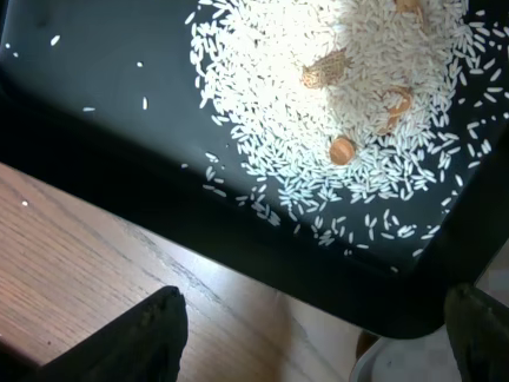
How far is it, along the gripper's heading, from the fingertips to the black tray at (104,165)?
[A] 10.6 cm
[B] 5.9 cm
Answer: A
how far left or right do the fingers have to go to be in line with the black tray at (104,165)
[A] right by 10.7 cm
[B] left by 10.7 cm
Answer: B
